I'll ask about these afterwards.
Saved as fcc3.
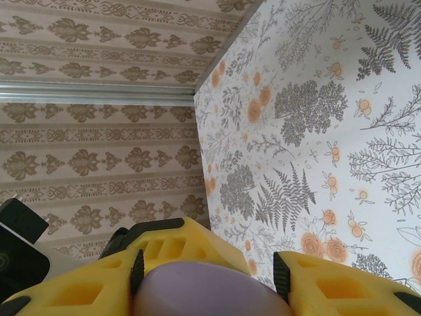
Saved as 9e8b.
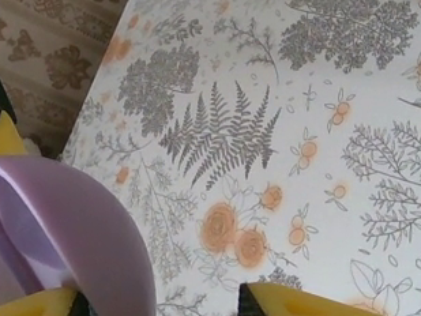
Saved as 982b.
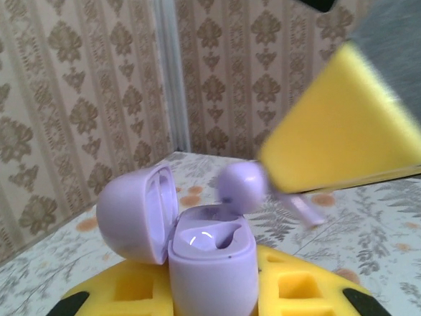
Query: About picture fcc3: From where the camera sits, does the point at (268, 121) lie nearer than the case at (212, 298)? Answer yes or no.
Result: no
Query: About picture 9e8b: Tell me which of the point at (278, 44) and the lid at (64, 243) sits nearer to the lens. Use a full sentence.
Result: Between the point at (278, 44) and the lid at (64, 243), the one closer to the camera is the lid at (64, 243).
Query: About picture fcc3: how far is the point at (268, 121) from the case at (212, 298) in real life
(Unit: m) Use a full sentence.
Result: The direct distance between the case at (212, 298) and the point at (268, 121) works out to 0.392 meters.
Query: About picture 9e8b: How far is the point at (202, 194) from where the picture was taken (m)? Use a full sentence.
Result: The distance from the camera to the point at (202, 194) is 0.460 meters.
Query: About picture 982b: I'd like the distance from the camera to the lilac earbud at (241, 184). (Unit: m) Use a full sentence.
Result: The distance from the camera to the lilac earbud at (241, 184) is 0.075 meters.
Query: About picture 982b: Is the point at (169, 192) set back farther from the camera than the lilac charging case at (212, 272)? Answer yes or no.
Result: yes
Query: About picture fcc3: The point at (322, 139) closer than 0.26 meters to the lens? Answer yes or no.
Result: no
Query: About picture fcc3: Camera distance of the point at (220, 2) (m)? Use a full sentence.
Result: The range from the camera to the point at (220, 2) is 0.482 meters.
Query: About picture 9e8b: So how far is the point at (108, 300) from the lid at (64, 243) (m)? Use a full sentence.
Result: As the crow flies, the point at (108, 300) to the lid at (64, 243) is 0.012 meters.
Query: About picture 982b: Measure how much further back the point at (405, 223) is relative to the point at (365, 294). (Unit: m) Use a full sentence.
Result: From the viewpoint, the point at (405, 223) is farther than the point at (365, 294) by approximately 0.356 meters.
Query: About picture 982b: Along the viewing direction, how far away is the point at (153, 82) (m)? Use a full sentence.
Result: The picture puts the point at (153, 82) at a depth of 0.716 meters.
